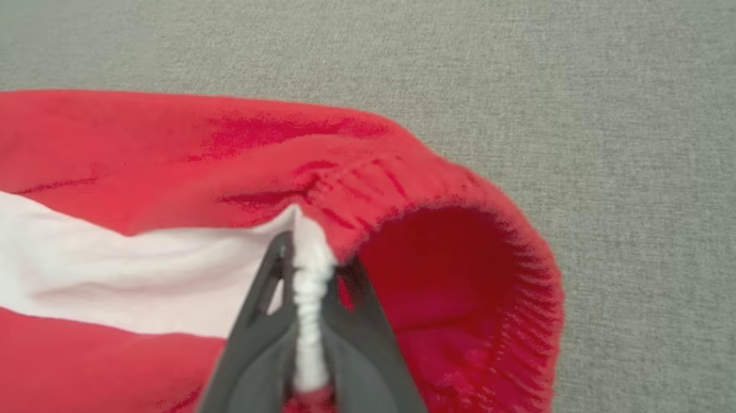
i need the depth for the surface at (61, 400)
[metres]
approximately 0.130 metres
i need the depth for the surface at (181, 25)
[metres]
approximately 0.326 metres
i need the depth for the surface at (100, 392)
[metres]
approximately 0.127 metres
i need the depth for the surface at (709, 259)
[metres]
approximately 0.197 metres
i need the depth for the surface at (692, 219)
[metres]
approximately 0.206 metres
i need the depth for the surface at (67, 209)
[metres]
approximately 0.151 metres
